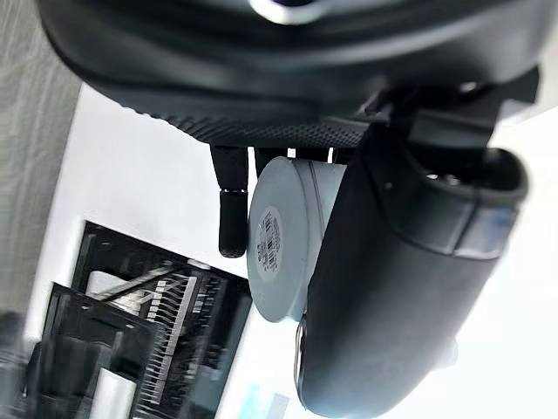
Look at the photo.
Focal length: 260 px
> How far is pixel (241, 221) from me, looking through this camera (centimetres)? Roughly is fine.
14 cm
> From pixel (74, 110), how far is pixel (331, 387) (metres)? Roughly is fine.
1.10 m
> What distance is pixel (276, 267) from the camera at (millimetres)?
103 mm
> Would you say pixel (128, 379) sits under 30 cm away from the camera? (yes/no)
no
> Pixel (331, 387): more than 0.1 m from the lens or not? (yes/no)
no
